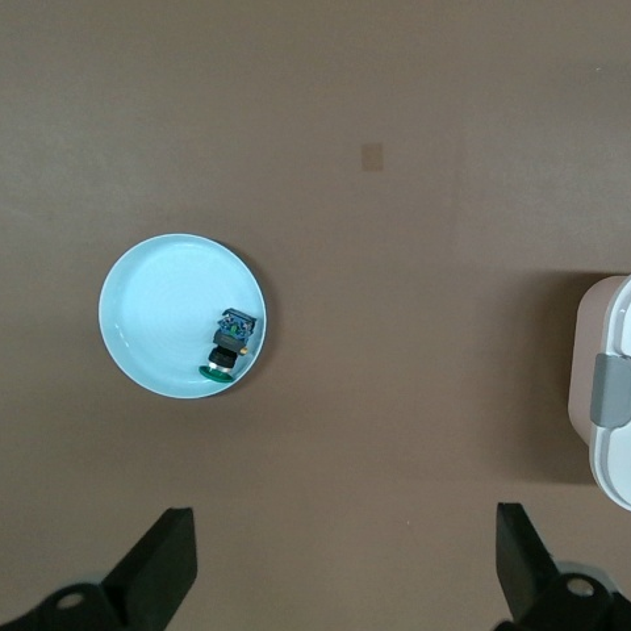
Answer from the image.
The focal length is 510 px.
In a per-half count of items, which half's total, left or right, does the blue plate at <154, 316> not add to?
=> right
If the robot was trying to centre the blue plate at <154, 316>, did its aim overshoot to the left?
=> no
